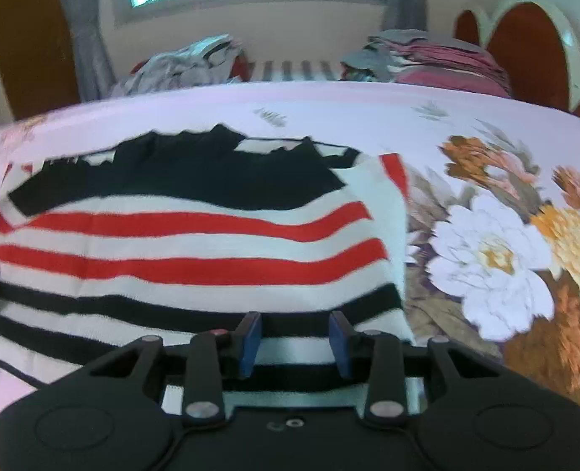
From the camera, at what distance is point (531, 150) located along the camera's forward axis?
1.054ft

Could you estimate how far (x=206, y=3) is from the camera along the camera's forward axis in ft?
4.403

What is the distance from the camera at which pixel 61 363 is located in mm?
148

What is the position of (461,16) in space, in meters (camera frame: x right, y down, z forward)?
(0.944, -1.244, 1.224)

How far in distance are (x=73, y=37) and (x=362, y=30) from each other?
5.633 feet

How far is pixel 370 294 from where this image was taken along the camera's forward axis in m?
0.166

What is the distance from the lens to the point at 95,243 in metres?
0.196

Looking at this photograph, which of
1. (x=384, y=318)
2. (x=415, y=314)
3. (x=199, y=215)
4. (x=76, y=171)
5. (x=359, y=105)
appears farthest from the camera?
(x=359, y=105)

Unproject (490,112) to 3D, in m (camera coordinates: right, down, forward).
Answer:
(0.319, -0.202, 0.398)

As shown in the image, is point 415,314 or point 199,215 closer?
point 415,314

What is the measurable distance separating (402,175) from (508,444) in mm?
242

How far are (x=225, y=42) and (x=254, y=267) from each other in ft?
4.686

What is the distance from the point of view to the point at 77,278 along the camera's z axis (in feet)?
0.601

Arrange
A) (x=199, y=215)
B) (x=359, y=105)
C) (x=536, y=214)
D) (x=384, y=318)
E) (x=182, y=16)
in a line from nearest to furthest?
(x=384, y=318) → (x=199, y=215) → (x=536, y=214) → (x=359, y=105) → (x=182, y=16)

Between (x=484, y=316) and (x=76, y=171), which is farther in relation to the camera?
(x=76, y=171)

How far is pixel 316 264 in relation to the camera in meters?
0.190

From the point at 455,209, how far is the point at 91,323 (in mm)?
296

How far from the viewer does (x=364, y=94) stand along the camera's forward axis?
42.3cm

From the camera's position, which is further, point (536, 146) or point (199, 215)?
point (536, 146)

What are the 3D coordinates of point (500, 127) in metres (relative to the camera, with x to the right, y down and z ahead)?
(0.308, -0.163, 0.364)

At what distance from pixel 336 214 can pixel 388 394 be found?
163mm

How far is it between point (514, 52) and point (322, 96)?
117.2 cm

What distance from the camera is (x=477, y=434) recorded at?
1.65 inches
